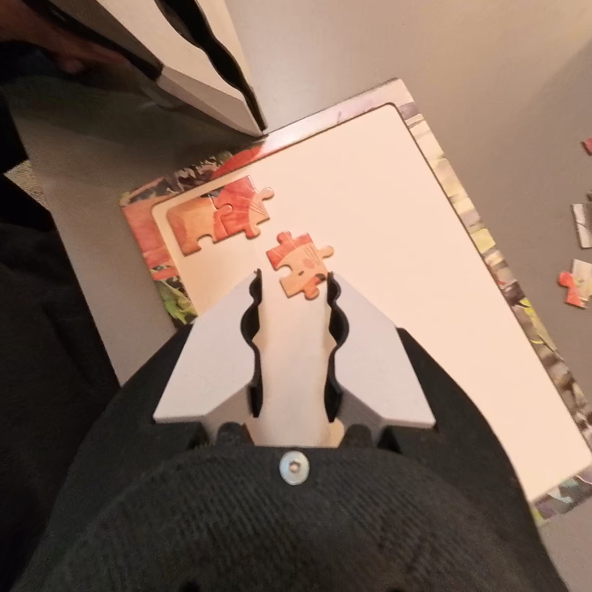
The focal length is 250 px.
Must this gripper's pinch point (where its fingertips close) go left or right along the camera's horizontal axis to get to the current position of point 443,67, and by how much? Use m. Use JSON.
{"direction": "right", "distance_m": 0.110}

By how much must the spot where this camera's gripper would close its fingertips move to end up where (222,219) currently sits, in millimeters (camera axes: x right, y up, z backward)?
(-50, 38, -17)

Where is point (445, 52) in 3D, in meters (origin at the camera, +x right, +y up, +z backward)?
(0.112, 0.183, -0.186)

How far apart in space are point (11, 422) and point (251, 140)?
0.207 meters

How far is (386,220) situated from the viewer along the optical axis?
0.172 metres

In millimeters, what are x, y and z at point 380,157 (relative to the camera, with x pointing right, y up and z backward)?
(60, 98, -177)

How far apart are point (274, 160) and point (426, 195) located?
10.9cm

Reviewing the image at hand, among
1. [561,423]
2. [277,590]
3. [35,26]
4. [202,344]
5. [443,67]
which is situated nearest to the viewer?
[277,590]

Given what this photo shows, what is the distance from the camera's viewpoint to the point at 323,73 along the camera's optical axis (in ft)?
0.599

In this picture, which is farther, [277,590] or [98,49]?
[98,49]

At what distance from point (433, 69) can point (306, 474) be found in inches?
10.42

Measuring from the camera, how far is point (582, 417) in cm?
15.9

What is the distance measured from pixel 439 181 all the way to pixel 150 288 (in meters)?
0.212

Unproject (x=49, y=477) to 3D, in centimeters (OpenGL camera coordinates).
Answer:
(-11.8, -8.7, -11.9)

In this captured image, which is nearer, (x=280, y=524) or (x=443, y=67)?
(x=280, y=524)

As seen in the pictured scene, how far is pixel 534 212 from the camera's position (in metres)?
0.174

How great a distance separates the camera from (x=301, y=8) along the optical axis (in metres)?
0.188

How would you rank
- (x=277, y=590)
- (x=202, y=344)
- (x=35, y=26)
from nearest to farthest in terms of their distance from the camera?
(x=277, y=590) → (x=202, y=344) → (x=35, y=26)

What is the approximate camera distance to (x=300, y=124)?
0.178m

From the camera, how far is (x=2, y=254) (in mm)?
172

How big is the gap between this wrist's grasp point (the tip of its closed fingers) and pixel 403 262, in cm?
7.5

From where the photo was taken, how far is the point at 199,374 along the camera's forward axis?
74mm

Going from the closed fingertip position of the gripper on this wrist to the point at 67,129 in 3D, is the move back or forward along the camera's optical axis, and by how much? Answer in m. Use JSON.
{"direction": "forward", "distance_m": 0.021}

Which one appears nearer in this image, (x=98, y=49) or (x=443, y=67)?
(x=98, y=49)

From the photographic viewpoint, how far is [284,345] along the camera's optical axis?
16.1cm

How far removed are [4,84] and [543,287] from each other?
15.82 inches

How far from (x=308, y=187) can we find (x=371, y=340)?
0.418 feet
